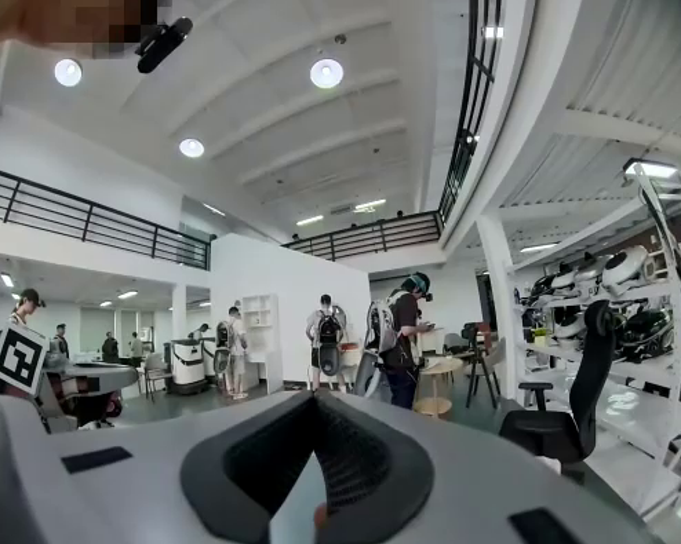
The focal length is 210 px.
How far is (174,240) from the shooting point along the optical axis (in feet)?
13.281

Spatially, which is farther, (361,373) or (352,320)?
(352,320)

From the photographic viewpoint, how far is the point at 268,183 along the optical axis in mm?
6705

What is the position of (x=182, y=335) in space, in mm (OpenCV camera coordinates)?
(-3527, 1395, 3753)

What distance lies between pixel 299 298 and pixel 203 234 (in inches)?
207.10

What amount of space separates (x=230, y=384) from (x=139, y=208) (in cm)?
439.4

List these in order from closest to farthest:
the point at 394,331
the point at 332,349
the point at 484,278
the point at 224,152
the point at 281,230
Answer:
the point at 394,331 < the point at 332,349 < the point at 224,152 < the point at 484,278 < the point at 281,230

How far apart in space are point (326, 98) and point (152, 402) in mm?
7261

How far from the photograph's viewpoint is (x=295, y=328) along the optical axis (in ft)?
12.553

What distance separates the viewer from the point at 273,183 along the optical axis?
6.745m

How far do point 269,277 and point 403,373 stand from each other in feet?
11.158

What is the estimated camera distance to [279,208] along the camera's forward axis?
8.071m

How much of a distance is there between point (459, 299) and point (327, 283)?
12.850 ft

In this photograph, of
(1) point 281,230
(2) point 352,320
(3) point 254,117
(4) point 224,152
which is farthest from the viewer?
(1) point 281,230

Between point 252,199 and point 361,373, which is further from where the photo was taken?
point 252,199

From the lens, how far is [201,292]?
510.7 centimetres

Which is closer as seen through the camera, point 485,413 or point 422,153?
point 485,413

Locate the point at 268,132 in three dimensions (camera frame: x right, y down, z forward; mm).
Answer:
(-1841, -3805, 4886)

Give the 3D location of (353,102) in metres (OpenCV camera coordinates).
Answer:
(0.427, -4.218, 4.485)

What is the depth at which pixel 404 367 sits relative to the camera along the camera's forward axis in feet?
4.948

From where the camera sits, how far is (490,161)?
1.874 metres

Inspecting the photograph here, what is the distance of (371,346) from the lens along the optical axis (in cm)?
175.5

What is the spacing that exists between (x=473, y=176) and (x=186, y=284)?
5676 millimetres
